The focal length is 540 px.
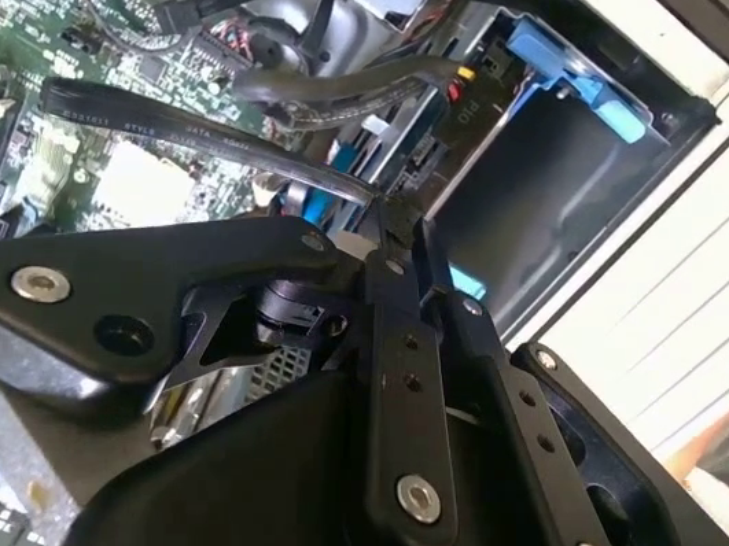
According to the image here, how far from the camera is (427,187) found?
175mm

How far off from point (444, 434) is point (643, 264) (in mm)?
327

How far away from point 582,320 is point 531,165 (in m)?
0.174

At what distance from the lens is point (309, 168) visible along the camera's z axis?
14.9cm

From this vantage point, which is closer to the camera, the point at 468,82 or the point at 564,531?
the point at 564,531

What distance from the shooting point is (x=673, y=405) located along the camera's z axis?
1.356ft

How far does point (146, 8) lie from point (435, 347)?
25.8 cm

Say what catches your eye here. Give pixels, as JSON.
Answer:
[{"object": "flat black wire", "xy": [194, 135]}]

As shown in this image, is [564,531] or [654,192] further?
[654,192]

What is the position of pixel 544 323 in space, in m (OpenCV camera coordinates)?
(0.060, 0.017, 0.179)

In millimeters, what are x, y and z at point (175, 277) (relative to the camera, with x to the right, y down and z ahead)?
(-28, 1, 82)

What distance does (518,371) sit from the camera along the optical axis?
9.8cm

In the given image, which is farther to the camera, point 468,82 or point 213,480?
point 468,82

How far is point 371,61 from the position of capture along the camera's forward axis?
29.0 centimetres

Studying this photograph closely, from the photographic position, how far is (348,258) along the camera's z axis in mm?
117

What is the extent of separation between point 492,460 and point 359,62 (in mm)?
253

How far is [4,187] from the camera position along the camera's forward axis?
1.038 feet

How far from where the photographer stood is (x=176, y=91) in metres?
0.289
